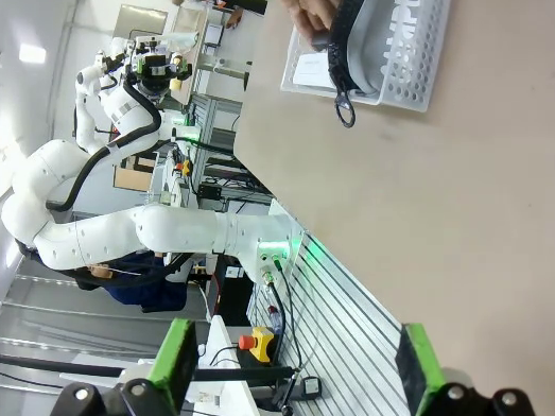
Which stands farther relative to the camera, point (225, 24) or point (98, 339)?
point (225, 24)

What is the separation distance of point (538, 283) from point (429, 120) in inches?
8.49

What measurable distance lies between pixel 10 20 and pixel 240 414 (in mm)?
3402

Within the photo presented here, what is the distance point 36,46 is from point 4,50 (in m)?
0.77

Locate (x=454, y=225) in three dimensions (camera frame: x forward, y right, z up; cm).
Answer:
(35.0, 17.4, -1.7)

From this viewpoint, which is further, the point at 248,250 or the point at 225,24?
the point at 225,24

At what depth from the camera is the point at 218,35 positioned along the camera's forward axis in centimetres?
394.8

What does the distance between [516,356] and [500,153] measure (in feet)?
0.59

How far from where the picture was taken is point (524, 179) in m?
0.28

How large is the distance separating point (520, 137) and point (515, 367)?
0.20 metres

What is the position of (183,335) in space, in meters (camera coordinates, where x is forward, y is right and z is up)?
(0.123, -0.032, -0.043)

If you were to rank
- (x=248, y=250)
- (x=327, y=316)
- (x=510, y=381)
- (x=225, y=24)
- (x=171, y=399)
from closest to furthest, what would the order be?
(x=171, y=399) < (x=510, y=381) < (x=327, y=316) < (x=248, y=250) < (x=225, y=24)

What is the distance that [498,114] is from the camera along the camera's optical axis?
12.16 inches

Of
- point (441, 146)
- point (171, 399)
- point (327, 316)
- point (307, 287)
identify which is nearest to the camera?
point (171, 399)

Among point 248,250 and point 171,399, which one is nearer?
point 171,399

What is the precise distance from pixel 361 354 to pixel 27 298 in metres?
3.70

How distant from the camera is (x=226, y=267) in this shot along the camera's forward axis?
7.260 feet

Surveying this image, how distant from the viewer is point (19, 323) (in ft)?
9.56

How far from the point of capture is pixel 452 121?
36.5cm

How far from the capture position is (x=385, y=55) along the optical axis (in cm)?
39.3

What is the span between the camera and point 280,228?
1.01 m

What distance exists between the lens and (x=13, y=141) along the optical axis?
9.953ft

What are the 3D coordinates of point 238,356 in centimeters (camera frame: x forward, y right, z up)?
(100.7, -10.9, -41.0)
